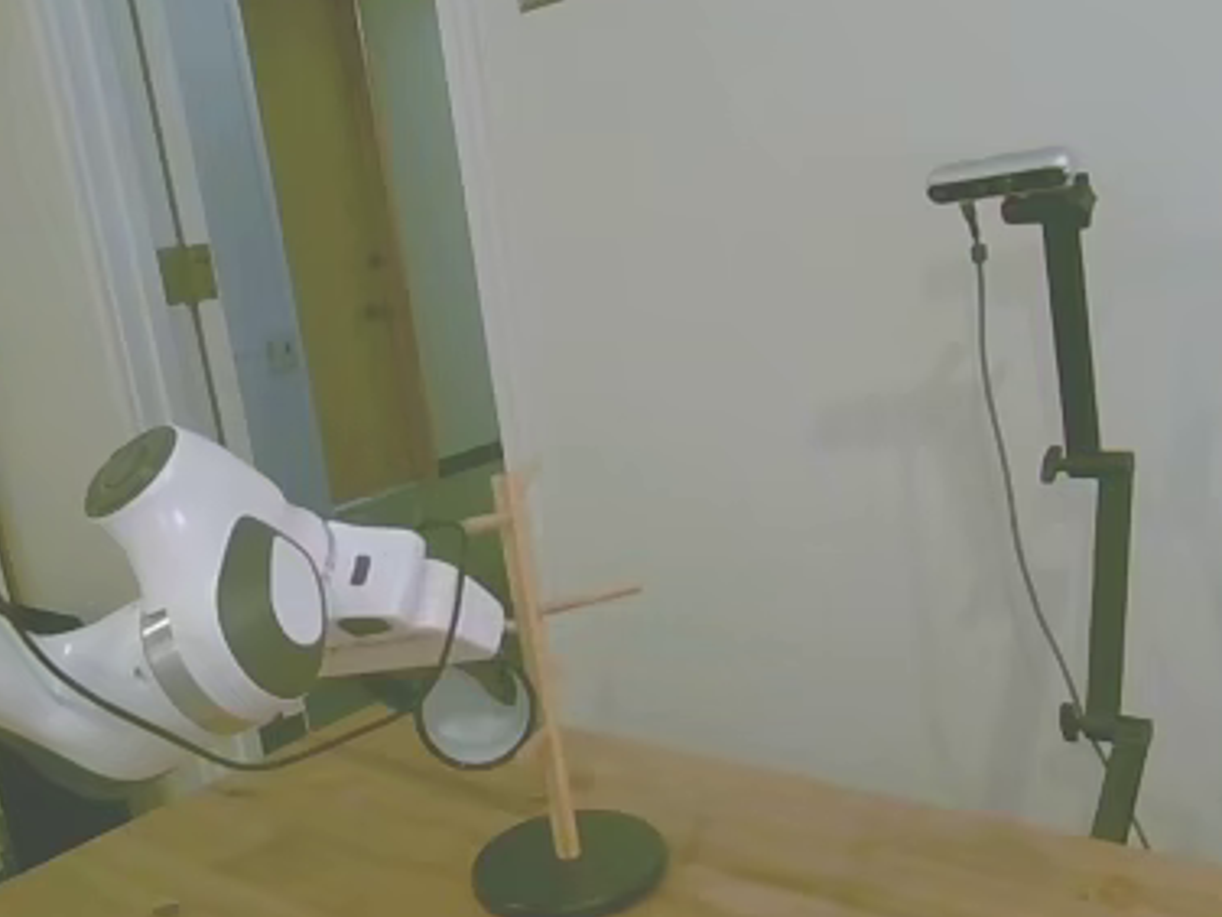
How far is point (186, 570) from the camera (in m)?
0.691
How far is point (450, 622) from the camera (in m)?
0.812
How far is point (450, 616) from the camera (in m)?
0.814
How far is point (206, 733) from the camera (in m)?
0.705
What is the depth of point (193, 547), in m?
0.697
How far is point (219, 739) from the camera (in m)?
0.717
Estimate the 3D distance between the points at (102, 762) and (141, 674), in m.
0.066
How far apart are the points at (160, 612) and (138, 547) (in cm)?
4.0
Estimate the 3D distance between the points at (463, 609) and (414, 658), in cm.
7.4
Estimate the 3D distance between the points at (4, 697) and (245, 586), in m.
0.137
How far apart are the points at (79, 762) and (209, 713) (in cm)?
8.8
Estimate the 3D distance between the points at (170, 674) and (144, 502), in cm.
9.6
